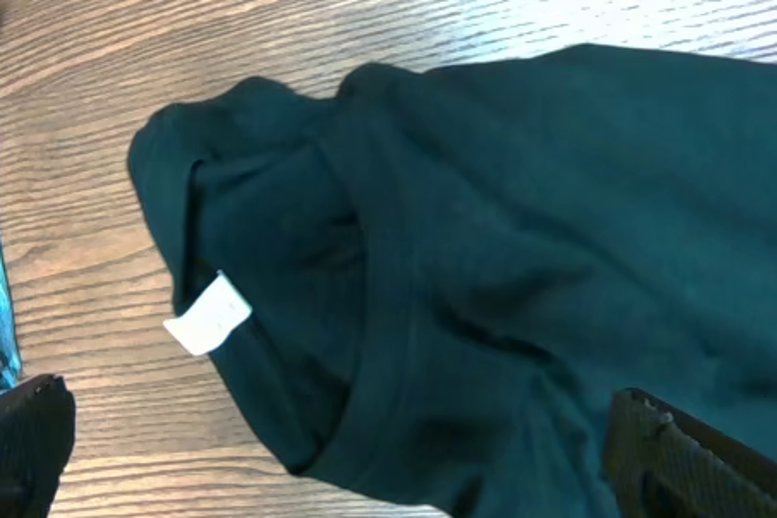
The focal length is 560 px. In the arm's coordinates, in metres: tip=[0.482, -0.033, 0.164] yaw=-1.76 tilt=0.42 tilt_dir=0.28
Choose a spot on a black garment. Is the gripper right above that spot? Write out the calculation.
Black garment: pixel (515, 237)
Spot straight below the gripper: (412, 259)
Offset right in the image ≈ 0.045 m
Offset up in the image ≈ 0.012 m
Image right, in the arm's axes = (cos(yaw), sin(yaw)) = (cos(-1.76), sin(-1.76)) = (-0.188, -0.982)
Image up, in the arm's axes = (-sin(yaw), cos(yaw)) = (0.982, -0.188)
Move = offset right × image right + offset up × image up = 0.045 × (-0.188, -0.982) + 0.012 × (0.982, -0.188) = (0.003, -0.046) m
New position = tip + move = (0.482, -0.033) + (0.003, -0.046) = (0.485, -0.079) m
Length of the move = √(0.003² + (-0.046)²) = 0.046 m
Lined up (within 0.02 m)? 0.046 ≥ 0.02, so no
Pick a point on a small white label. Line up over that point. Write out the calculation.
Small white label: pixel (216, 313)
Spot straight below the gripper: (412, 259)
Offset right in the image ≈ -0.094 m
Offset up in the image ≈ -0.030 m
Image right, in the arm's axes = (cos(yaw), sin(yaw)) = (cos(-1.76), sin(-1.76)) = (-0.188, -0.982)
Image up, in the arm's axes = (-sin(yaw), cos(yaw)) = (0.982, -0.188)
Move = offset right × image right + offset up × image up = -0.094 × (-0.188, -0.982) + (-0.030) × (0.982, -0.188) = (-0.012, 0.098) m
New position = tip + move = (0.482, -0.033) + (-0.012, 0.098) = (0.470, 0.065) m
Length of the move = √((-0.012)² + 0.098²) = 0.099 m
Already lined up (within 0.02 m)? 0.099 ≥ 0.02, so no
